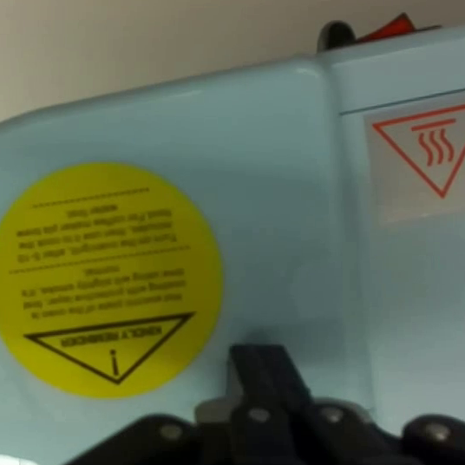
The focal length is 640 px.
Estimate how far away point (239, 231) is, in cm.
17.0
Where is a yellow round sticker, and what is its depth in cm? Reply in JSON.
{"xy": [105, 272], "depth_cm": 17.3}
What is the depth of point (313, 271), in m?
0.171
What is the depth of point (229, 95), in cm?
16.5
